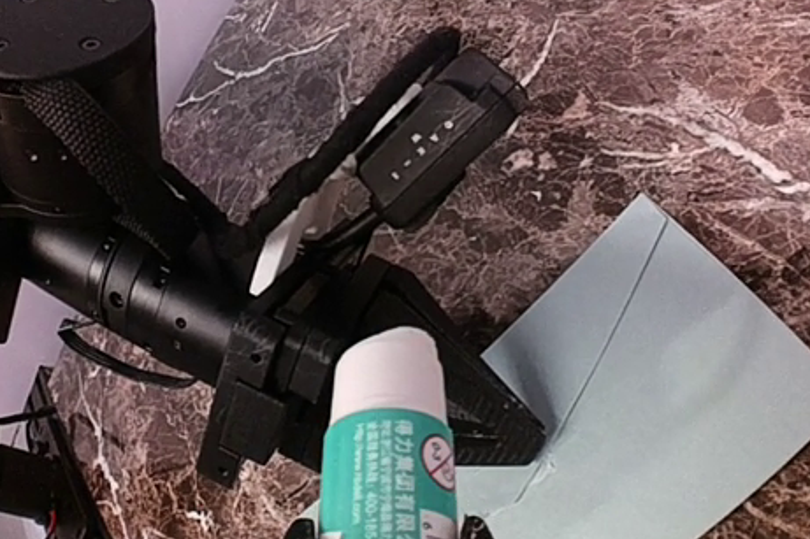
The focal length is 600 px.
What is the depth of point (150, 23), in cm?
15.3
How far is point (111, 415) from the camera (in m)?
0.45
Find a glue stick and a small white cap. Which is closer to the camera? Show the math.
Glue stick: pixel (387, 513), depth ≈ 8.2 cm
Small white cap: pixel (387, 373), depth ≈ 10.3 cm
Compare the depths: 8.2 < 10.3
Answer: glue stick
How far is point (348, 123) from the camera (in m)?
0.17
